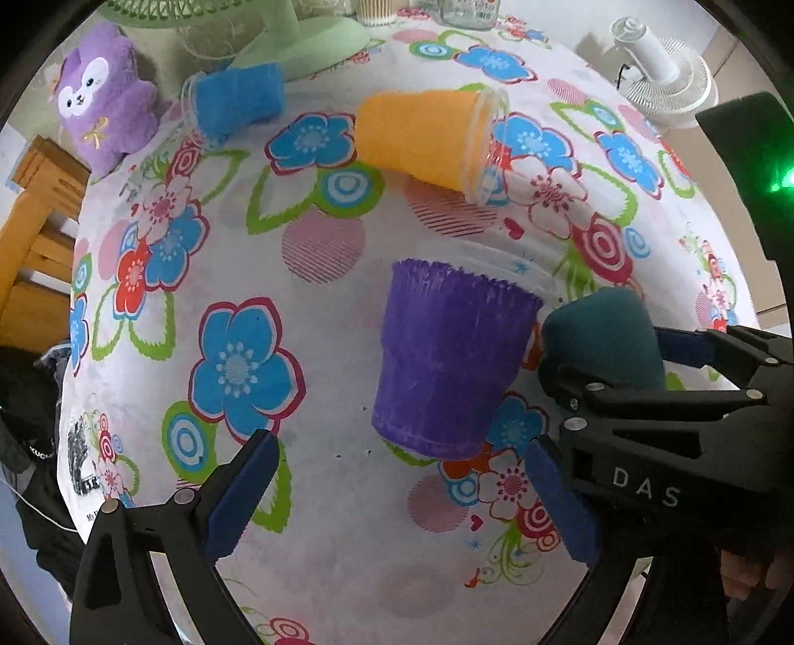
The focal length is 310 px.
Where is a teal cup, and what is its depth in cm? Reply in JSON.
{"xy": [602, 338], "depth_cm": 12.0}
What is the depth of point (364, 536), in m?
0.155
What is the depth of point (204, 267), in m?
0.181
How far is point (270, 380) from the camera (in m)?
0.169
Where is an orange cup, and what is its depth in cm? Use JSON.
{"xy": [426, 139], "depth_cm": 13.2}
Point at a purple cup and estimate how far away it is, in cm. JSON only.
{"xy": [446, 361], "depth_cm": 10.8}
